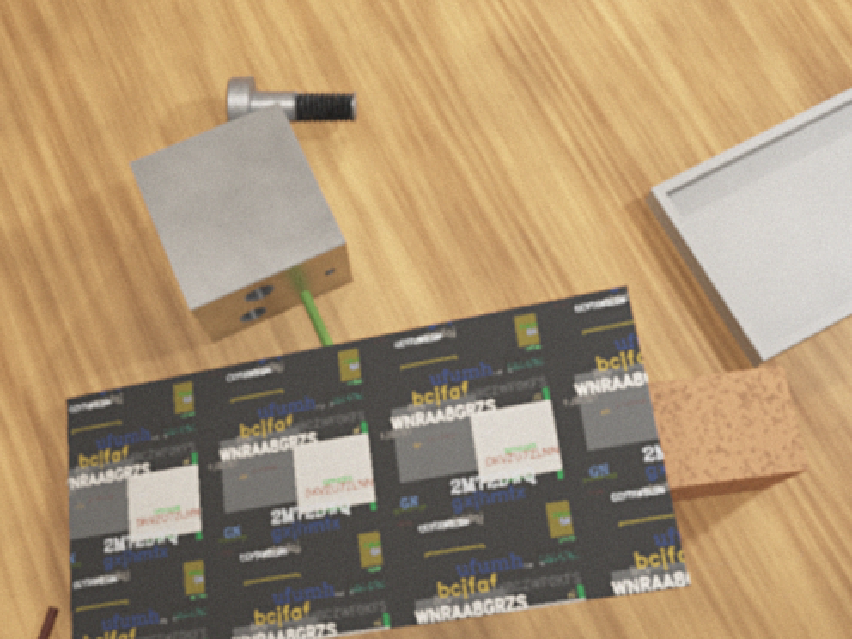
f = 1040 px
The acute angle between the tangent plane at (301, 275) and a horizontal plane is 90°.
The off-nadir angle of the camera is 17°.
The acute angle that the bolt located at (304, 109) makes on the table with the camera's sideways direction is 0°.
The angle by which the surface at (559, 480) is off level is 14°.
